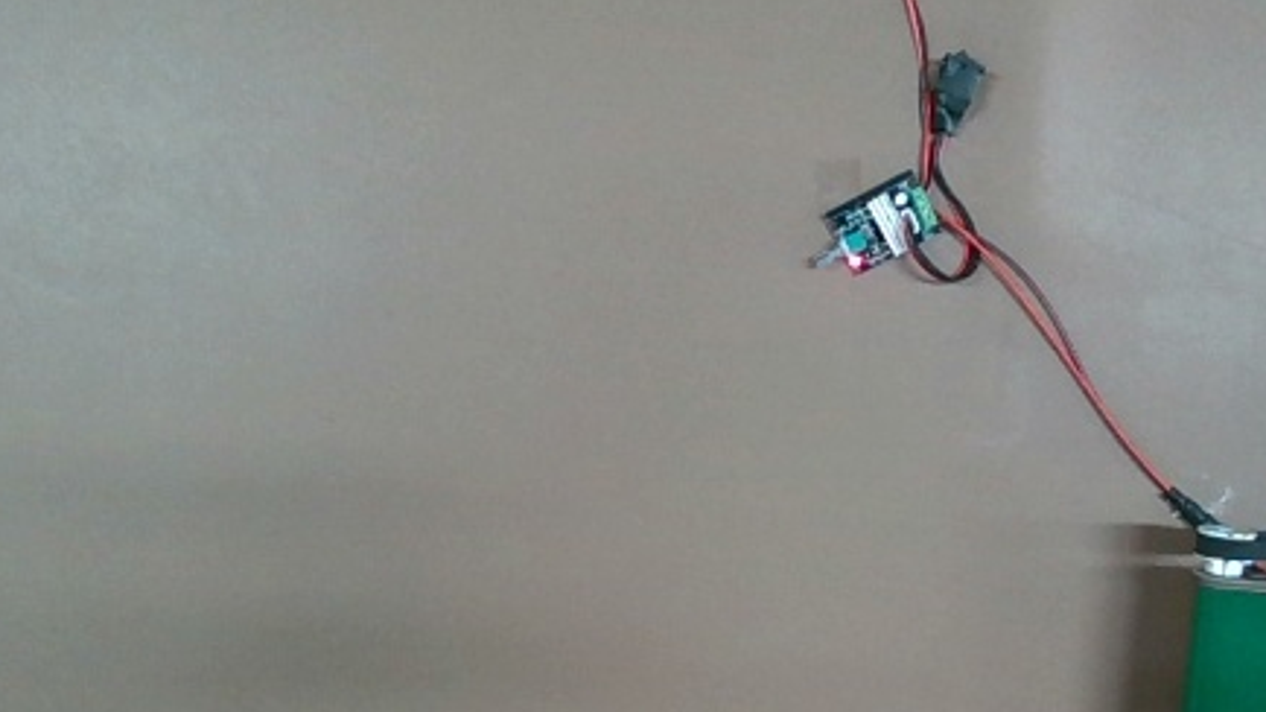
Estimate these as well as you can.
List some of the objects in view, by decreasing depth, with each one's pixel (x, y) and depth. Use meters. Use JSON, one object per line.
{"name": "small circuit board", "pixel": [873, 229], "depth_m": 0.564}
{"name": "black plastic connector", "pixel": [955, 80], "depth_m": 0.554}

